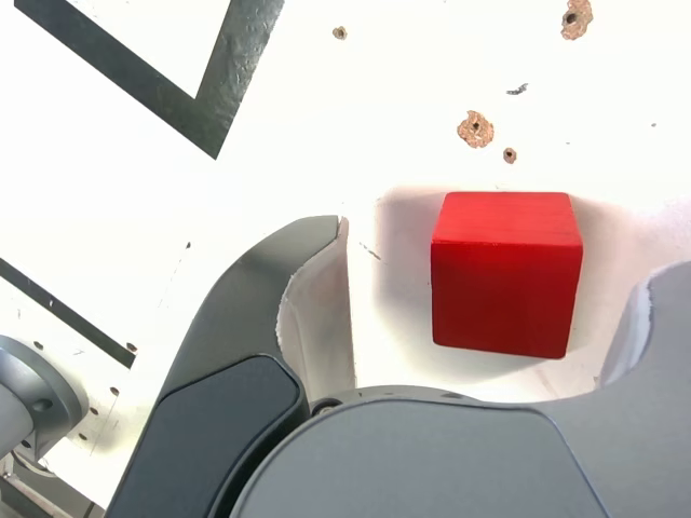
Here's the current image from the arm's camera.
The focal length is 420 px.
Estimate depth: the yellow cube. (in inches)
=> not in the image
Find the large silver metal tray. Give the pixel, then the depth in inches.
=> no large silver metal tray in this image
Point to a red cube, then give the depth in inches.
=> (505, 272), 4.6 inches
